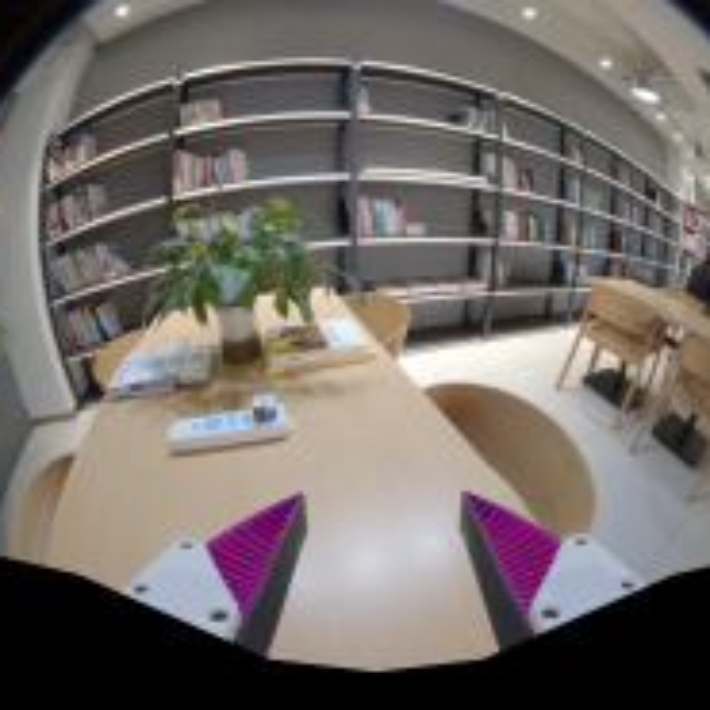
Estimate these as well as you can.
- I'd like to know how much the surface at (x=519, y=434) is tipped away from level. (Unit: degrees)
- around 67 degrees
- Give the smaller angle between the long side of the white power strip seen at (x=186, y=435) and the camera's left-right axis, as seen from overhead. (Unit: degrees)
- around 14 degrees
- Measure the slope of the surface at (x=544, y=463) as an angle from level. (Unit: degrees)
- around 69 degrees
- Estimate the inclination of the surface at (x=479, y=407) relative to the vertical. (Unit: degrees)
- around 23 degrees
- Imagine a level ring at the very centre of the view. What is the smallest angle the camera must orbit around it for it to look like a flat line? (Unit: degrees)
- around 27 degrees
